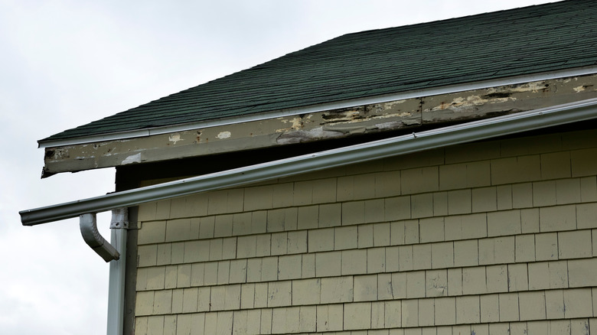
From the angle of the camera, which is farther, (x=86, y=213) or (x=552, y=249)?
(x=86, y=213)

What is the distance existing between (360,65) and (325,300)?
12.2 feet

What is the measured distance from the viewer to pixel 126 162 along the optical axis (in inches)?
429

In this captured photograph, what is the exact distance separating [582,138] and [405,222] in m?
1.24

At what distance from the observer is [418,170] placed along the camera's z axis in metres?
9.94

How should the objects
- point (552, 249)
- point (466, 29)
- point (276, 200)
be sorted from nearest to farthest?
point (552, 249) < point (276, 200) < point (466, 29)

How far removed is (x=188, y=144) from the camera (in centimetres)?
1066

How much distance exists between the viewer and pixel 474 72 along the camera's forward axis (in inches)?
395

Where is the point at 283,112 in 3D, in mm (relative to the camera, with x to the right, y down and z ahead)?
(-94, -349, 10234)

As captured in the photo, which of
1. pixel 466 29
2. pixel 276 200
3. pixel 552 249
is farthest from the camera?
pixel 466 29

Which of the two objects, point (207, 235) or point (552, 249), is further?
point (207, 235)

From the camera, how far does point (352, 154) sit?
9578 mm

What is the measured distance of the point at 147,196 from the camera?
10602 millimetres

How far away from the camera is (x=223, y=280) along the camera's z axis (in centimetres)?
1054

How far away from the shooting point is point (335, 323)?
9773mm

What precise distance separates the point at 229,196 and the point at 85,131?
123cm

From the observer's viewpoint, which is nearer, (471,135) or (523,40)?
(471,135)

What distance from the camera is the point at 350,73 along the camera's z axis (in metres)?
12.4

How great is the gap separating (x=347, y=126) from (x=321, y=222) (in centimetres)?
74

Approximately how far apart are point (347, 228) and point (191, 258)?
1.27m

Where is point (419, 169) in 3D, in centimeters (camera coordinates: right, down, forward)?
(74, 1, 994)

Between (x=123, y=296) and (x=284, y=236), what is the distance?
1312 millimetres

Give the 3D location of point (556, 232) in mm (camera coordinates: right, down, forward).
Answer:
(1422, 356, 8961)
